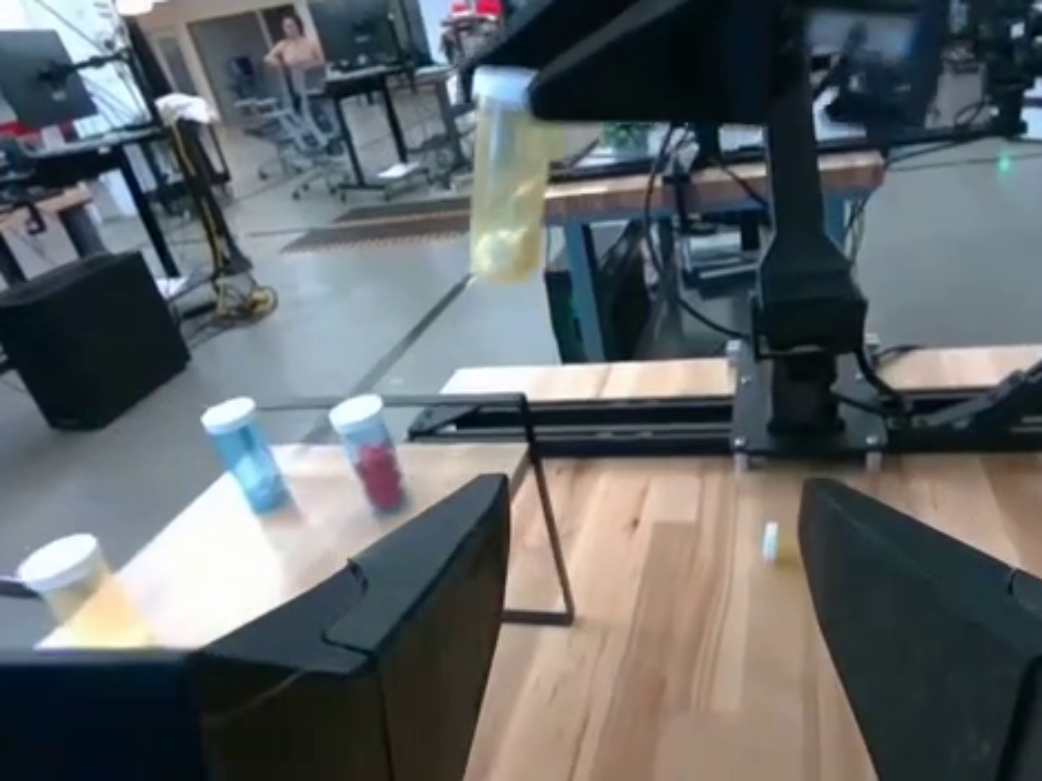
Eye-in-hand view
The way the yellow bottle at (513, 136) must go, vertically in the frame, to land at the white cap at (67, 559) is down.
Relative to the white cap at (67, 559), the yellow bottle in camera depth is closer.
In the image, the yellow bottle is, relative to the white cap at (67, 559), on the right.
